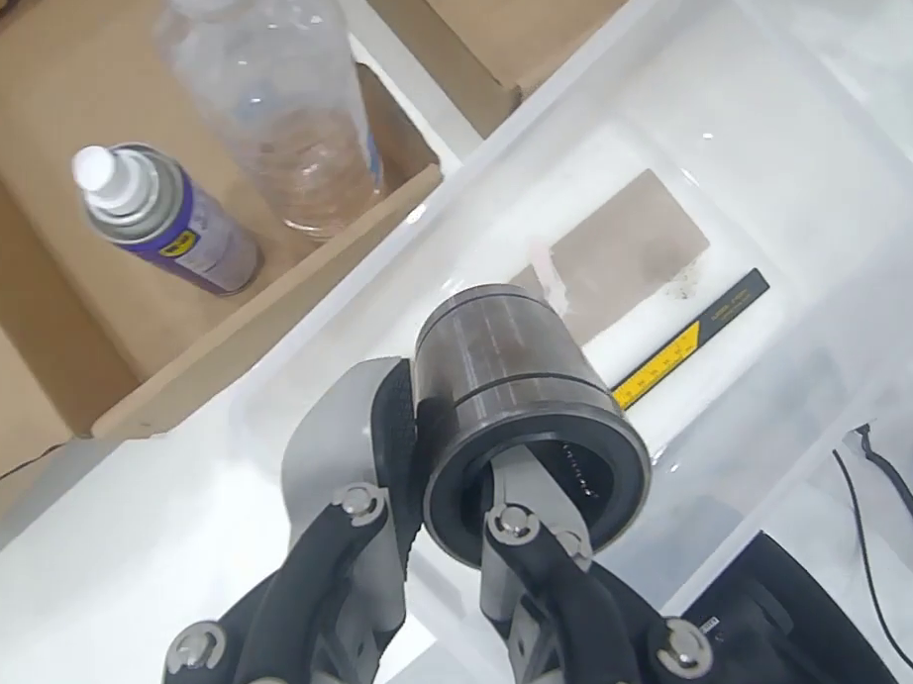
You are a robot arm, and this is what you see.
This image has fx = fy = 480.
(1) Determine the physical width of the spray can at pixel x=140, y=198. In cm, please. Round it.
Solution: About 4 cm.
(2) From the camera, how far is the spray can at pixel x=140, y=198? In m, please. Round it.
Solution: About 0.18 m.
